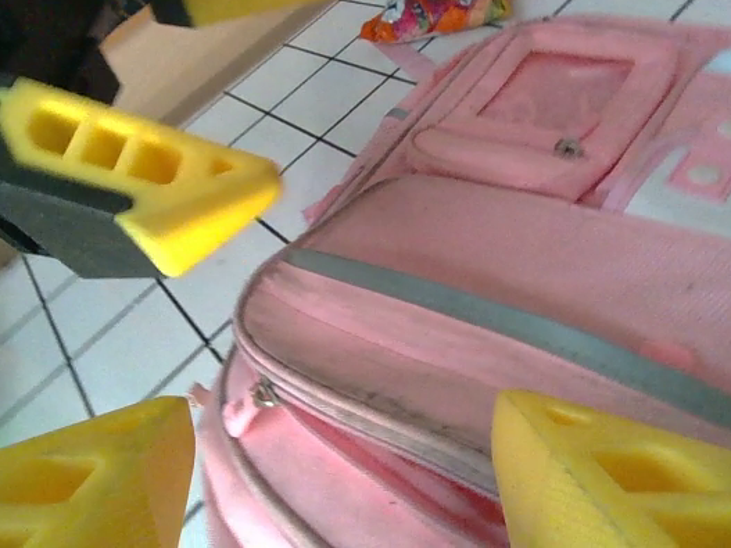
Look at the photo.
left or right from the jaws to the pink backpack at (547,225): right
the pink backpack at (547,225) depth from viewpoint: 24.8 centimetres
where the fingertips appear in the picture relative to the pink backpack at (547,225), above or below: below
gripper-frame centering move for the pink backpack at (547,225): right 9.7 centimetres, down 4.0 centimetres
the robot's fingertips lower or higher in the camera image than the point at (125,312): lower
